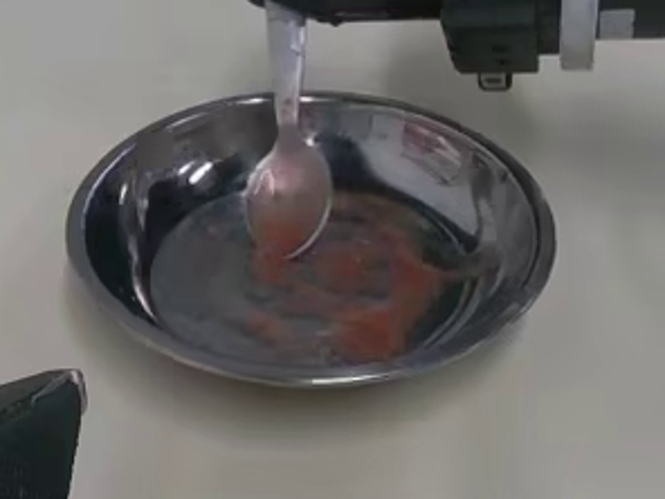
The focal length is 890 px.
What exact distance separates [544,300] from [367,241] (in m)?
0.06

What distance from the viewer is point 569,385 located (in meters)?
0.24

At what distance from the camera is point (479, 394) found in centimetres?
23.5

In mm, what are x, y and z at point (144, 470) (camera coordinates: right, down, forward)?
(-46, 54, 212)

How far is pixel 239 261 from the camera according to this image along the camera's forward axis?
0.27 meters

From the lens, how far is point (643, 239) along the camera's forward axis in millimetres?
291

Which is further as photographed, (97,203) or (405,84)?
(405,84)

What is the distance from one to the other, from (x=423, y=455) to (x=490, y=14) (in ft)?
0.42

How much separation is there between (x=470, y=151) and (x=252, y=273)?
7.7 cm

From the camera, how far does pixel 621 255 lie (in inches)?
11.18

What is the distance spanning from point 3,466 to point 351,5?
232 millimetres

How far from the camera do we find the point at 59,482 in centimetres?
9.2

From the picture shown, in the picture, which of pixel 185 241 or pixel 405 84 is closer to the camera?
pixel 185 241

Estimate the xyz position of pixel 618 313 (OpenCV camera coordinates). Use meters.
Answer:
(0.084, 0.019, 0.262)

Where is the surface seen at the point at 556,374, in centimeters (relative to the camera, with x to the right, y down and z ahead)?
(6.1, 3.4, 24.2)

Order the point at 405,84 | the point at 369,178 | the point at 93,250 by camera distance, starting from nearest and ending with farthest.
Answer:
the point at 93,250 → the point at 369,178 → the point at 405,84

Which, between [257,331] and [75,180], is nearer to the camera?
[257,331]

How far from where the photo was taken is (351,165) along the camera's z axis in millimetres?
297

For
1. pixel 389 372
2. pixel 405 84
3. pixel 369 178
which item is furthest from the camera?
pixel 405 84

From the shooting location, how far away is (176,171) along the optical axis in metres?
0.28

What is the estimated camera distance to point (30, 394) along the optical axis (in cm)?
8.6

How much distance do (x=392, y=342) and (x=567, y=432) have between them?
2.07 inches

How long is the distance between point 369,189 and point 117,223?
0.08 meters
